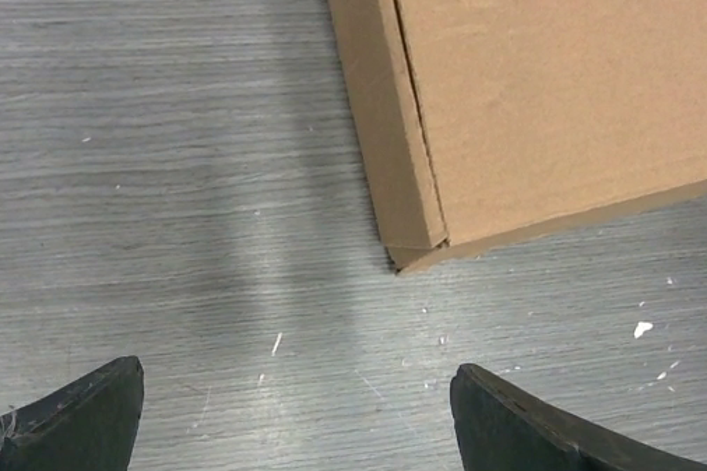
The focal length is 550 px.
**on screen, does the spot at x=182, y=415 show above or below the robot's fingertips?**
Below.

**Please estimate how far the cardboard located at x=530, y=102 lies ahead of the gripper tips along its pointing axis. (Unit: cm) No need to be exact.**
9 cm.

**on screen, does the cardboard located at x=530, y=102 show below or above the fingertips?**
Above.

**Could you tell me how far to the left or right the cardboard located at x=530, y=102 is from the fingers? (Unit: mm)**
80 mm to the right.

